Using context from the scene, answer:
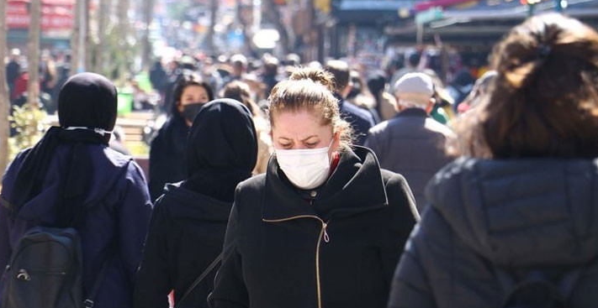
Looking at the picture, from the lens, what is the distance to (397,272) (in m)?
5.19

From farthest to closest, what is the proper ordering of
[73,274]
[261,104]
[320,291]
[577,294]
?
[261,104]
[73,274]
[320,291]
[577,294]

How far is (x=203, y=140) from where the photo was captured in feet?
31.3

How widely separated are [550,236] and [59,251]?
404 cm

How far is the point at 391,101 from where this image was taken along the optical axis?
60.2 feet

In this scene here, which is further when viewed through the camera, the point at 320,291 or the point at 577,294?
the point at 320,291

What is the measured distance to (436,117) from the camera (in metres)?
18.4

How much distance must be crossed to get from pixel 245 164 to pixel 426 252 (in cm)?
469

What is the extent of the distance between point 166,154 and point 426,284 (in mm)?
9837

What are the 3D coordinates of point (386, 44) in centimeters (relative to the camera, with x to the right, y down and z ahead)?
(209, -263, 5400)

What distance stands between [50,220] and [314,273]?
7.08 feet

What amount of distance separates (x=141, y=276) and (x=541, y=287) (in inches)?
172

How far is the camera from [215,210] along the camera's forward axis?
923 cm

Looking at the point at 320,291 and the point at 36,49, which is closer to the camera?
the point at 320,291

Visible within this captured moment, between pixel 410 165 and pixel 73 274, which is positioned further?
pixel 410 165

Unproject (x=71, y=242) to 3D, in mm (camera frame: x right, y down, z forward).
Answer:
(-868, 337, 8647)

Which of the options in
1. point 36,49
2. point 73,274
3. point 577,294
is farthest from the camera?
point 36,49

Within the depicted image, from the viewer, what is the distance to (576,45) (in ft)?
16.4

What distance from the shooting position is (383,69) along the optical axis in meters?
54.0

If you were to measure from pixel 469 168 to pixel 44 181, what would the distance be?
4.37 metres

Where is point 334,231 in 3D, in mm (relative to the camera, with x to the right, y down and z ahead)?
(109, 240, 7016)

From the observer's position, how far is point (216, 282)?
7.51 m

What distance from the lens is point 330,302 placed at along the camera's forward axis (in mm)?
6984
